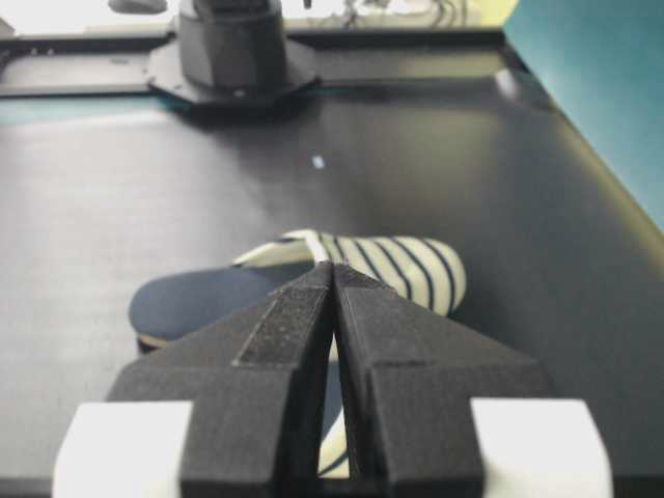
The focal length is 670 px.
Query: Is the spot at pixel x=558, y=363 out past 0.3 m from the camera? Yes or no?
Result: Yes
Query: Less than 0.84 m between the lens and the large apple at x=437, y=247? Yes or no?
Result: I'd need a view that shows the large apple, and this one doesn't.
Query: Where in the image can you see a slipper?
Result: x=384, y=268
